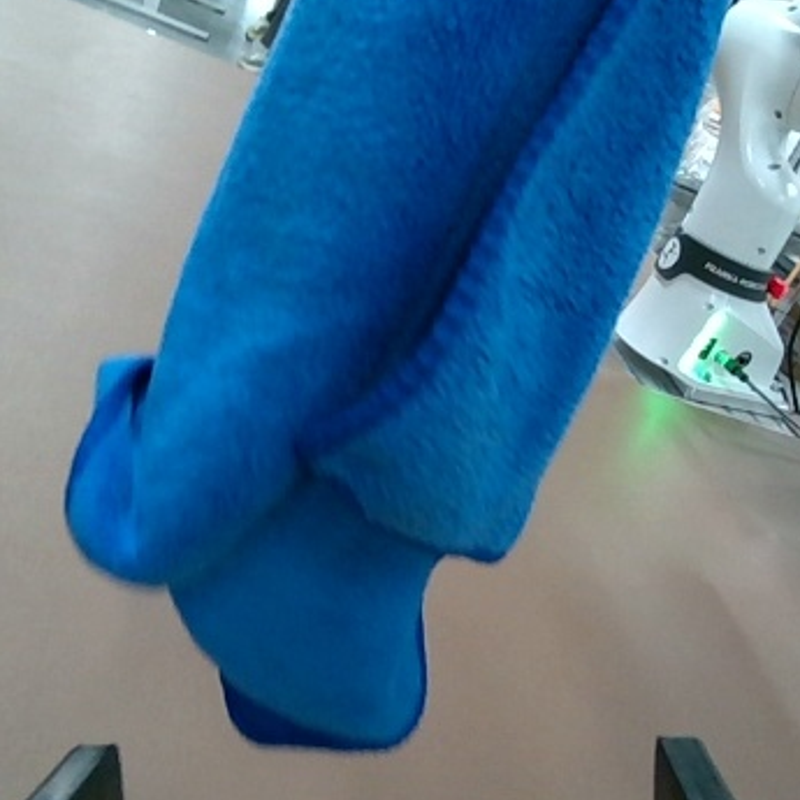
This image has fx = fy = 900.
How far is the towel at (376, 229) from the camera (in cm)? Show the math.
Physical size ≈ 7.8 cm
Endpoints: (230, 155), (606, 345)
Size in the image = √((606 - 230)² + (345 - 155)²) = 421 px
Distance = focal length · physical size / size in the image = 900 · 7.8 / 421 = 16.7 cm
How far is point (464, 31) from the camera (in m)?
0.147
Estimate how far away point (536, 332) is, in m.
0.165
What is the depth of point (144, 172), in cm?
91.2
